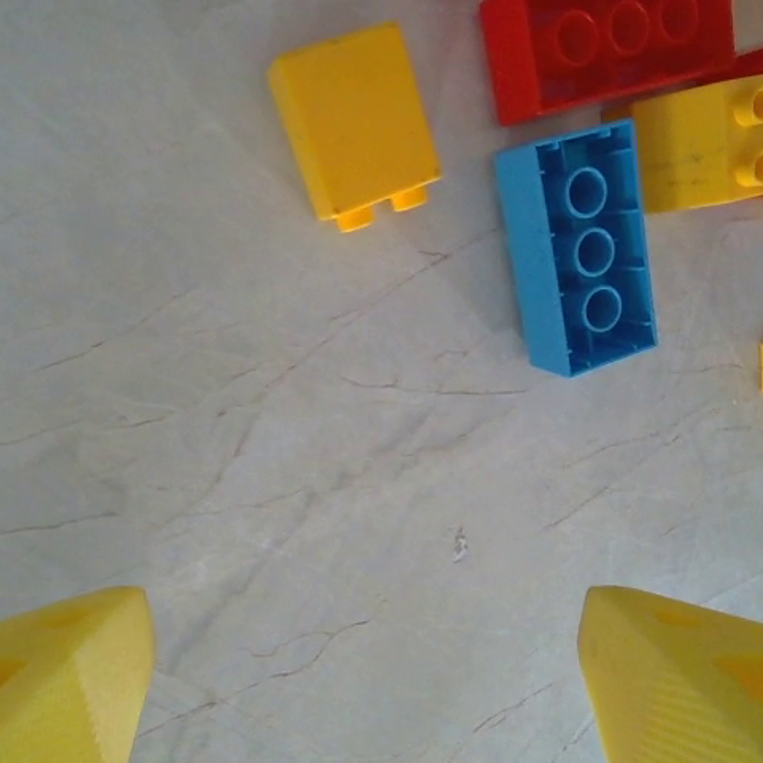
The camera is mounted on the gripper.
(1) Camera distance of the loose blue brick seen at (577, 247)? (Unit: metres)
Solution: Approx. 0.166 meters
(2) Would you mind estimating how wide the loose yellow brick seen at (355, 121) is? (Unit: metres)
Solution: Approx. 0.034 meters
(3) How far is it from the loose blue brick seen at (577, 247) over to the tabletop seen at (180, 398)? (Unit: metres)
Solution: Approx. 0.112 meters
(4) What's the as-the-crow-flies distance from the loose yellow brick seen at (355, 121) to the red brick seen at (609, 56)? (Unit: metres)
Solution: Approx. 0.070 meters
